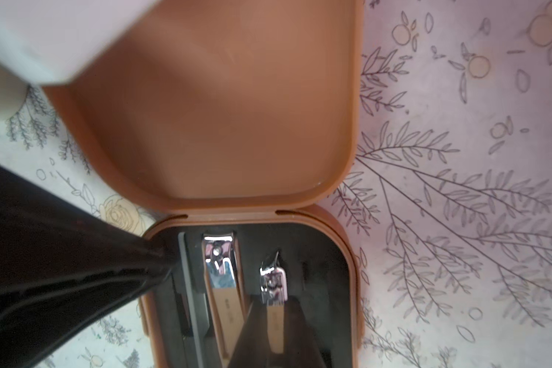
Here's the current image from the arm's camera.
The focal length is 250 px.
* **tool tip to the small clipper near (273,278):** 2.4 centimetres
